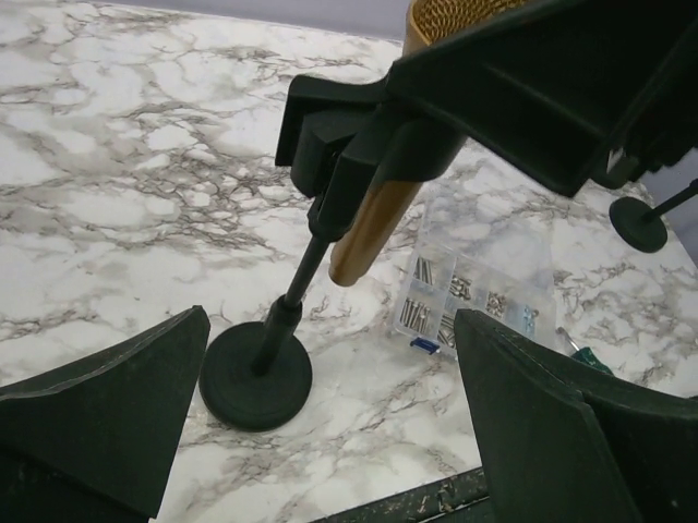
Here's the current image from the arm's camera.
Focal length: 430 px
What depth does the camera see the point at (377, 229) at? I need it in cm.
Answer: 24.3 centimeters
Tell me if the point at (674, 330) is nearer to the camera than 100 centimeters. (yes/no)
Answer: yes
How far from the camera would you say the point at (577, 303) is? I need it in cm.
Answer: 61.5 centimeters
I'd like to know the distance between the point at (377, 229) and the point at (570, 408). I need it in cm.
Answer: 17.8 centimeters
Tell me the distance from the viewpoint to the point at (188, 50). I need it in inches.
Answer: 24.1 inches
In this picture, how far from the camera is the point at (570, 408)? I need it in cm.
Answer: 7.2 centimeters
